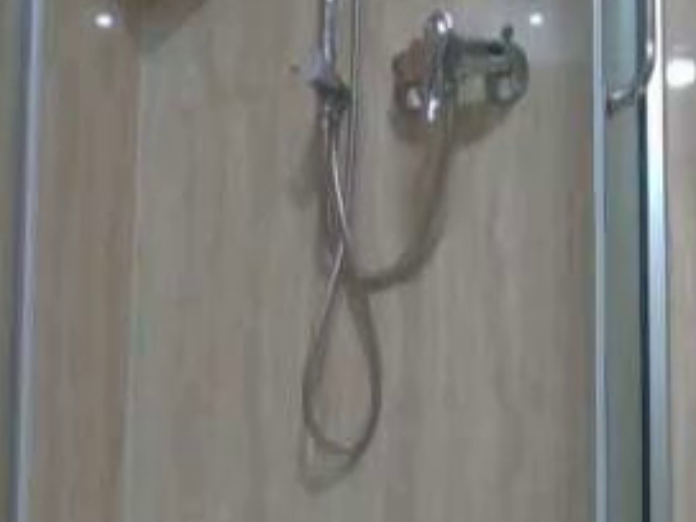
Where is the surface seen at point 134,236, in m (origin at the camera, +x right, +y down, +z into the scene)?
(-0.366, -0.031, 1.458)

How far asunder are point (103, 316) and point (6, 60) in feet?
2.738

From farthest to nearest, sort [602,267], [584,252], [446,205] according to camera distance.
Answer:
[446,205], [584,252], [602,267]

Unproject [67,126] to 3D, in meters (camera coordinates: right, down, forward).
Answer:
(-0.430, -0.155, 1.311)

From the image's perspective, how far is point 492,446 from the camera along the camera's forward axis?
1.218m

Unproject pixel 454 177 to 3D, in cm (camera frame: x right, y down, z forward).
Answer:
(16.8, -9.7, 129.7)

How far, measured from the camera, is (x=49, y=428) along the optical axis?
123.0 centimetres

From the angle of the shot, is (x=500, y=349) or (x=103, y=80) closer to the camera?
(x=500, y=349)

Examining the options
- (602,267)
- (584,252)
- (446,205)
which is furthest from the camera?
(446,205)

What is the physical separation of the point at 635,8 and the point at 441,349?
52.9 centimetres

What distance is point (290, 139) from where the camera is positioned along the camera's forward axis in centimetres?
139.0

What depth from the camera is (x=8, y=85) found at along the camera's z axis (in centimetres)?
57.9

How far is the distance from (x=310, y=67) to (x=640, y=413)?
26.75 inches

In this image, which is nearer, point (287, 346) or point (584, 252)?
point (584, 252)

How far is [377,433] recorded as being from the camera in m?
1.272

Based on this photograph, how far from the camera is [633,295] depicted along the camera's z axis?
0.809 meters

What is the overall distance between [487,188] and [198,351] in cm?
51.2

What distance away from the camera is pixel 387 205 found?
1.322 metres

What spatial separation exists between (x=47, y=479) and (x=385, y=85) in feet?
2.251

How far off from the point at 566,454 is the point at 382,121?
486 millimetres

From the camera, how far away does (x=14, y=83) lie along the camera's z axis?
57.9cm

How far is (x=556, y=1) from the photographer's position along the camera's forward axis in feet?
4.237
